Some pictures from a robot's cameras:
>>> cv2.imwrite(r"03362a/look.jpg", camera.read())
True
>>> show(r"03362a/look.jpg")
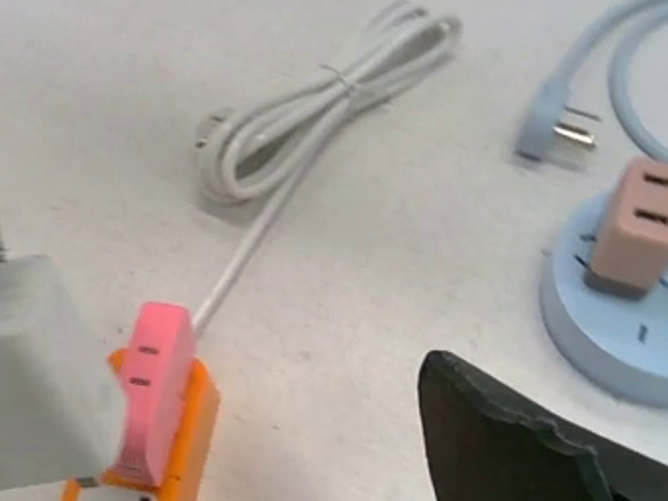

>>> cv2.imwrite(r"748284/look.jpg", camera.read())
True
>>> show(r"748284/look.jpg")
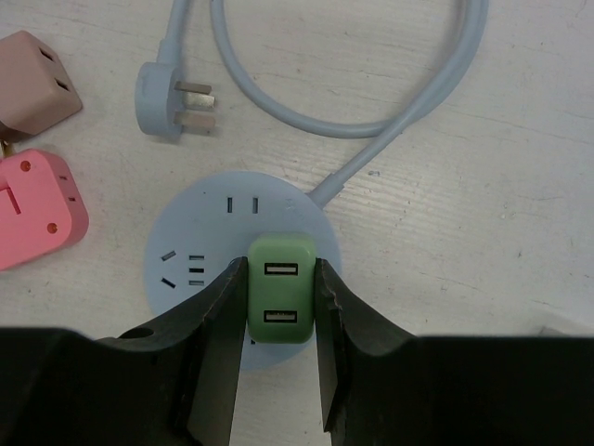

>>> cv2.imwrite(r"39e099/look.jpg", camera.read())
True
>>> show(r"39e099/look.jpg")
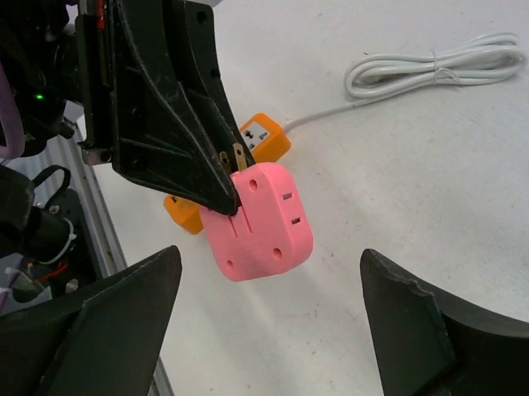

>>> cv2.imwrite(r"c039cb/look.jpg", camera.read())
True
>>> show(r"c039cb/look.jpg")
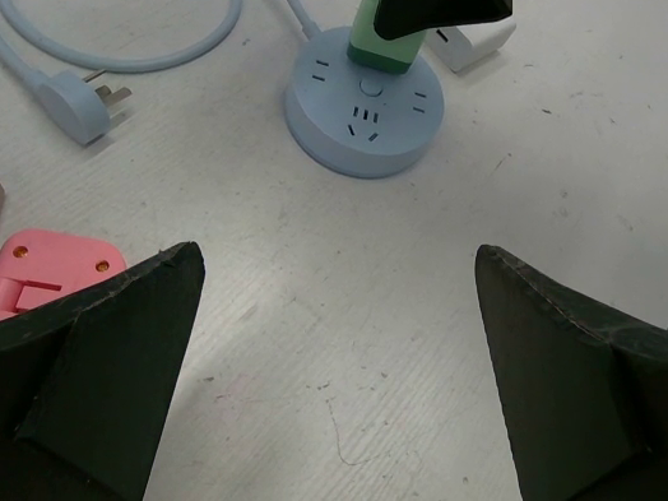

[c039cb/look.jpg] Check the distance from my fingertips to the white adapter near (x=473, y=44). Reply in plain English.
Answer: 263 millimeters in a straight line.
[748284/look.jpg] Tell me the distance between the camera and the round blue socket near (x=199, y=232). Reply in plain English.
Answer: Its depth is about 181 millimeters.
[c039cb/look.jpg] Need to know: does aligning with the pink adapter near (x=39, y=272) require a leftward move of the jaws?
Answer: yes
